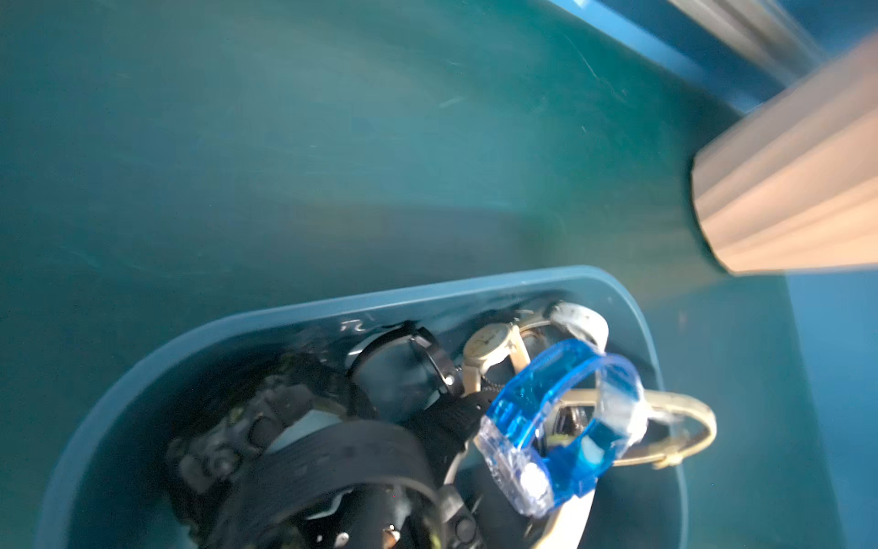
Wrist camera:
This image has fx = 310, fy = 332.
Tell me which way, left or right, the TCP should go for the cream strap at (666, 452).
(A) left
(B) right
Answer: B
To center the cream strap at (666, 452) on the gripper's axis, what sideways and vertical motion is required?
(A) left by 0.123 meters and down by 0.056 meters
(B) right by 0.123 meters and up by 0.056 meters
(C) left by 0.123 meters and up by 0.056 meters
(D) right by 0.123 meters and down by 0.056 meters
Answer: D
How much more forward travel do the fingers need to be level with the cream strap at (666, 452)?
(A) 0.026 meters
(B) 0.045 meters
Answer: B
